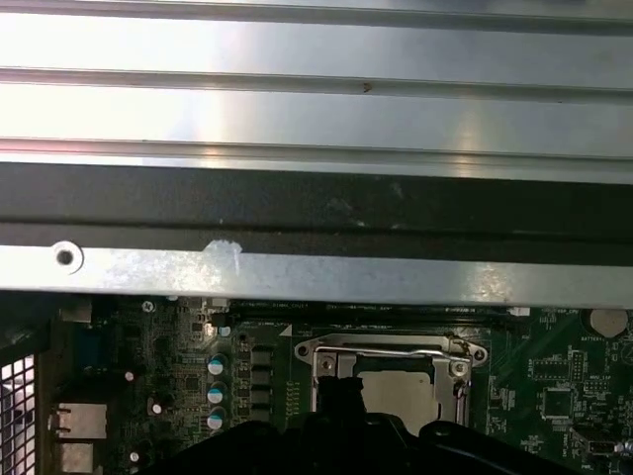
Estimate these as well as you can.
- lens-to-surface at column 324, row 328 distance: 20.8 centimeters.
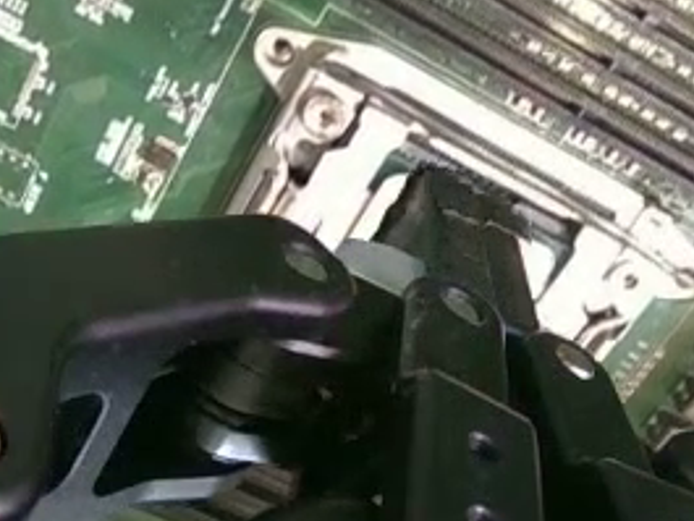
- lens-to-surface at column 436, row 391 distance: 9.6 centimeters.
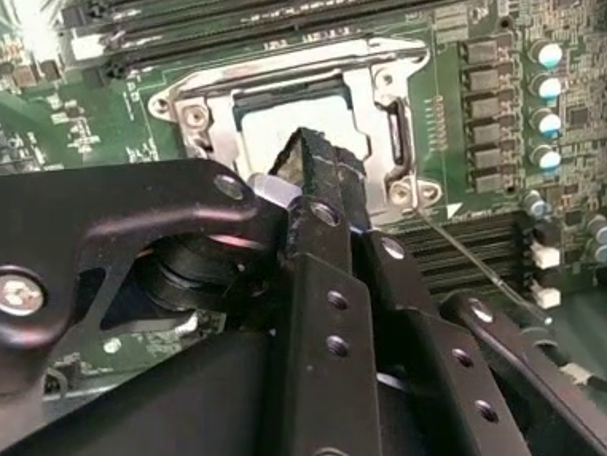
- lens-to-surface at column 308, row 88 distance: 22.6 centimeters.
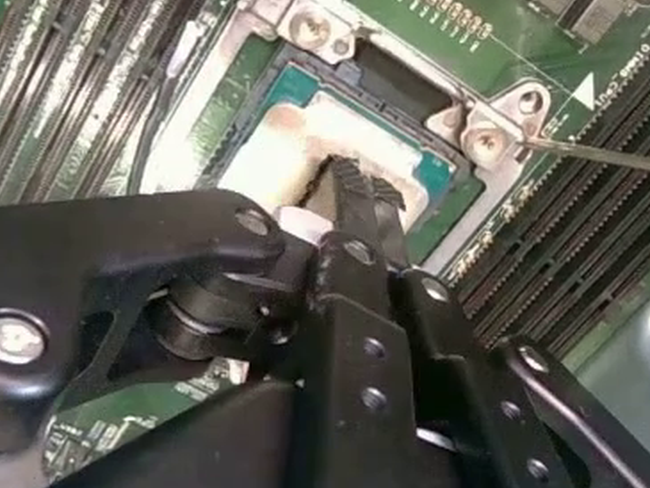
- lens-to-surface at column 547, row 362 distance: 12.1 centimeters.
